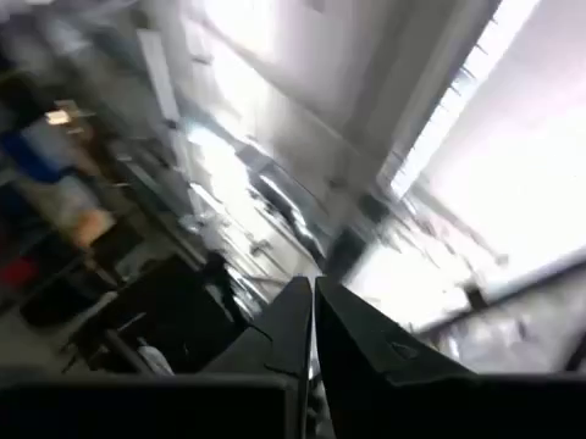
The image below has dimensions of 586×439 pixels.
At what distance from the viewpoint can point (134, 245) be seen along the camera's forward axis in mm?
3889

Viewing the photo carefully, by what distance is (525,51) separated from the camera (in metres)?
1.37

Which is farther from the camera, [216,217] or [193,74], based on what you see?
[216,217]

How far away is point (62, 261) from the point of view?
10.535 feet

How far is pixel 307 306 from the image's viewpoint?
0.279ft

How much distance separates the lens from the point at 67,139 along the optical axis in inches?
133.27

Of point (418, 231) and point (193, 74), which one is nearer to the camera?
point (418, 231)

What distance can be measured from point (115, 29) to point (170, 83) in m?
0.52

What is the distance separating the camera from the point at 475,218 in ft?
6.37

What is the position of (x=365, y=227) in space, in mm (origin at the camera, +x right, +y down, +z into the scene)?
(471, 52, 2607)

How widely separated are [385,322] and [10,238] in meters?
3.62

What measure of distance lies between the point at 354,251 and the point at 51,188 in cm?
241.7

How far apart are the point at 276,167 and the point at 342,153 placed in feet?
2.25

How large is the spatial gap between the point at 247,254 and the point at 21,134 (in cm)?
222.1

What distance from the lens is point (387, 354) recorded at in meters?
0.06

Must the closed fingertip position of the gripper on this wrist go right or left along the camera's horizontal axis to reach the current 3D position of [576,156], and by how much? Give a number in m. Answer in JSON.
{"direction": "right", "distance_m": 1.018}

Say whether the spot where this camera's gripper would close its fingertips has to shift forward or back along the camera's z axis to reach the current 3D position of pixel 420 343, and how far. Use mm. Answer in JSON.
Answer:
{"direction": "back", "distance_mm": 41}

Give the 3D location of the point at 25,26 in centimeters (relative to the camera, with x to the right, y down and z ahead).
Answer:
(-216.8, -156.6, 309.5)

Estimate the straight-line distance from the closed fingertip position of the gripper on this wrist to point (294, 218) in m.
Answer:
3.03

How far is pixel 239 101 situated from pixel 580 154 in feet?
6.47

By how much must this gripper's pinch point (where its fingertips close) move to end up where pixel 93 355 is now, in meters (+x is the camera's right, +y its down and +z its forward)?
(-0.557, 0.356, 0.951)

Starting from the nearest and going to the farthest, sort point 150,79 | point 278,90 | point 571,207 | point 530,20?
point 530,20 < point 571,207 < point 278,90 < point 150,79

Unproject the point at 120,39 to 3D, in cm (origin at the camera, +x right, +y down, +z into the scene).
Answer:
(-129.3, -134.7, 290.2)

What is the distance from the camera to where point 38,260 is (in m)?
3.10

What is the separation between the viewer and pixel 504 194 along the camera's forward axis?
175.6cm

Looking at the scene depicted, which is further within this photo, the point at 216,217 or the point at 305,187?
the point at 216,217

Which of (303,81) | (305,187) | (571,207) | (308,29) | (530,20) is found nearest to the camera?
(530,20)
